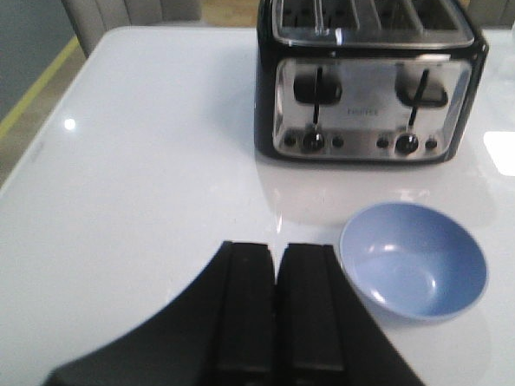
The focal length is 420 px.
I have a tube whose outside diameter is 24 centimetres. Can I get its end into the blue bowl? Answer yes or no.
no
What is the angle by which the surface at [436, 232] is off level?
roughly 66°
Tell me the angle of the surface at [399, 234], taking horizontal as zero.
roughly 59°
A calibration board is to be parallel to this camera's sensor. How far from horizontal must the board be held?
roughly 44°
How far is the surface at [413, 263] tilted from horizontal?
roughly 10°
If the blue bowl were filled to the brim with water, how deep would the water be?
roughly 5 centimetres
